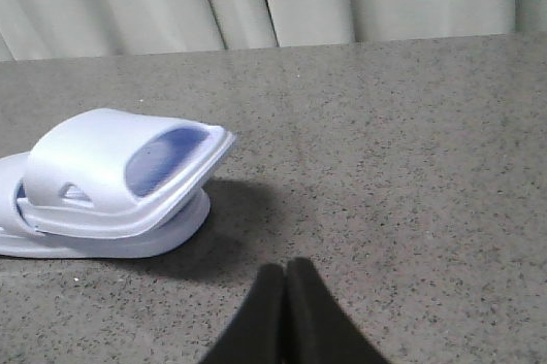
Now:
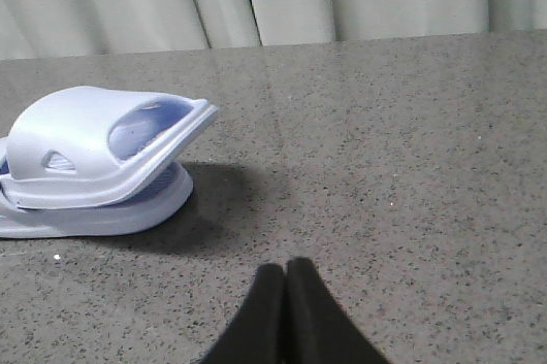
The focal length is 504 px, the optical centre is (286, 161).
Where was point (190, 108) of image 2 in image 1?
[208, 135]
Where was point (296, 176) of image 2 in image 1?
[315, 196]
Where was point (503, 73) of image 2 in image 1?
[530, 82]
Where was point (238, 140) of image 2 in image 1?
[255, 154]
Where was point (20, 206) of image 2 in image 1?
[38, 230]
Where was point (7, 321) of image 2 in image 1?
[28, 347]
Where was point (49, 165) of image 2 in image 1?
[66, 196]
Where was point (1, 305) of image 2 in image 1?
[22, 330]
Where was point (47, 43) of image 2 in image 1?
[64, 43]
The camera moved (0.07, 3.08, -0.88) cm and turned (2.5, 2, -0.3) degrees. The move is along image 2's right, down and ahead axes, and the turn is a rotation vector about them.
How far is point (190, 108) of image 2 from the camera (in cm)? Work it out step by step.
Match in image 1: (208, 135)
Lens distortion: small
With the camera's turn undone = (208, 135) rotated by (-2.5, -2, 0.3) degrees = (190, 156)
Disparity in y = 156 - 108 = 48 px
Pixels from centre = 156 - 161 = -5 px
Depth = (focal length × move down - pixels from centre × move ahead) / disparity = (504 × 3.08 - (-5) × (-0.88)) / 48 = (1552.32 - 4.4) / 48 = 1547.92 / 48 = 32.2 cm
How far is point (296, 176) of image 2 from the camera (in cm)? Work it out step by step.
Match in image 1: (315, 196)
Lens distortion: small
With the camera's turn undone = (315, 196) rotated by (-2.5, -2, 0.3) degrees = (297, 218)
Disparity in y = 218 - 176 = 42 px
Pixels from centre = 218 - 161 = 57 px
Depth = (focal length × move down - pixels from centre × move ahead) / disparity = (504 × 3.08 - 57 × (-0.88)) / 42 = (1552.32 - (-50.16)) / 42 = 1602.48 / 42 = 38.2 cm
